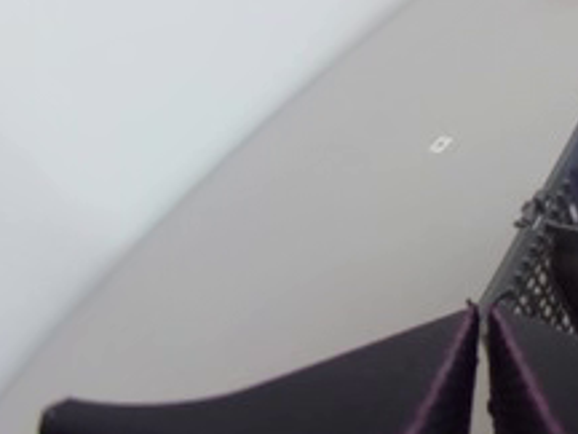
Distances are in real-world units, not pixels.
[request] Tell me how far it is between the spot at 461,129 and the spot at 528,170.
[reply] 3.7 in
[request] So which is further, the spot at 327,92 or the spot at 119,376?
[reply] the spot at 327,92
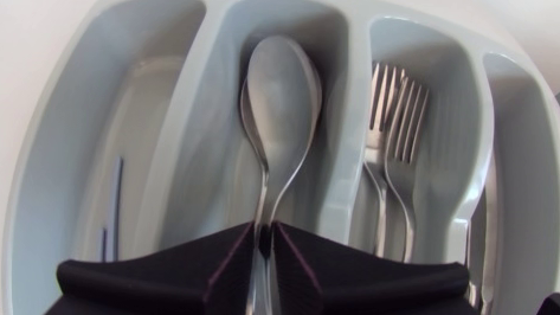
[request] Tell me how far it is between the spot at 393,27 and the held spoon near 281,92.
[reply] 2.5 in
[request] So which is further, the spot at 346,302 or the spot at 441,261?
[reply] the spot at 441,261
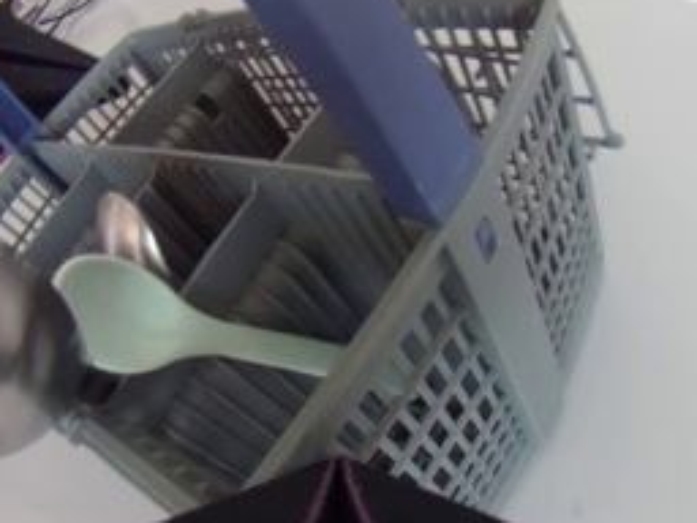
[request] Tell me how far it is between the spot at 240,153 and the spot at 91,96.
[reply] 3.3 in
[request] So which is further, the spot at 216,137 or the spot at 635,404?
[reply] the spot at 216,137
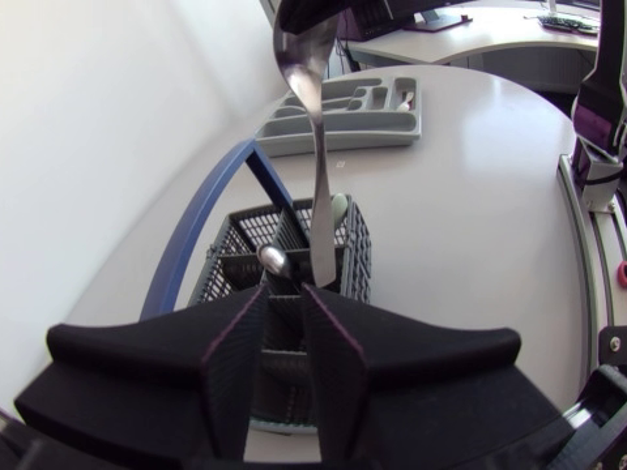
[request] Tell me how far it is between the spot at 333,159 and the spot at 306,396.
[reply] 16.5 in
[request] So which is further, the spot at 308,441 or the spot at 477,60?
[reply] the spot at 477,60
